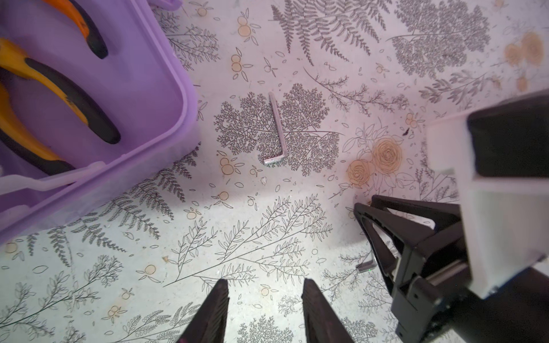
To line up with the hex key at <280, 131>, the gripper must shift right.
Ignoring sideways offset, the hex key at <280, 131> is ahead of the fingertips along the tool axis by 5 in.
